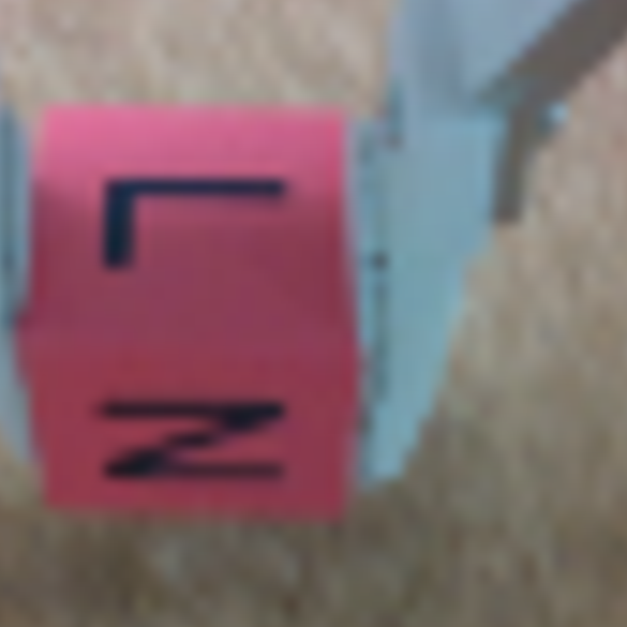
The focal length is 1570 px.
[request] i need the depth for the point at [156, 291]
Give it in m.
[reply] 0.163 m
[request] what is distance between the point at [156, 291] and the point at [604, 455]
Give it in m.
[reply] 0.065 m
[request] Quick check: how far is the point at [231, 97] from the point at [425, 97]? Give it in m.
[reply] 0.085 m
